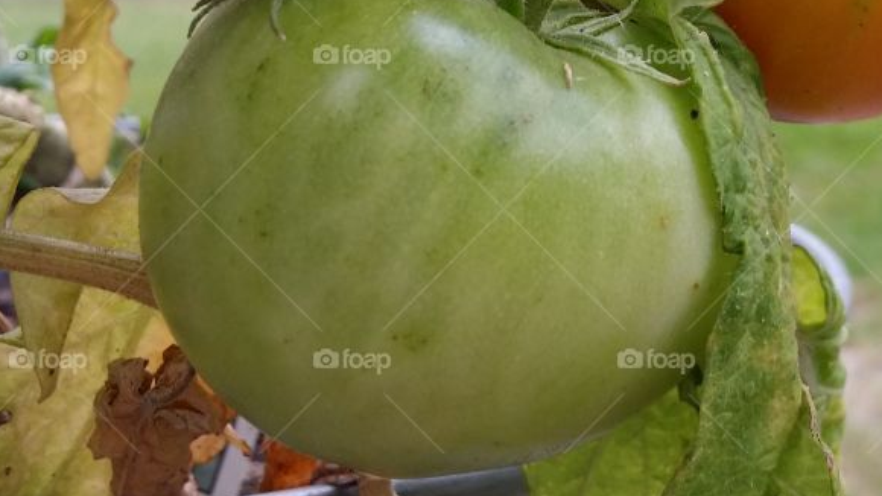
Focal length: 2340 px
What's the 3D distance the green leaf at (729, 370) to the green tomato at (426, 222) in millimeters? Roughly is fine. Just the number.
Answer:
42
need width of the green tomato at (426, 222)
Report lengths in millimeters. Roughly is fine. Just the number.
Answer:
67
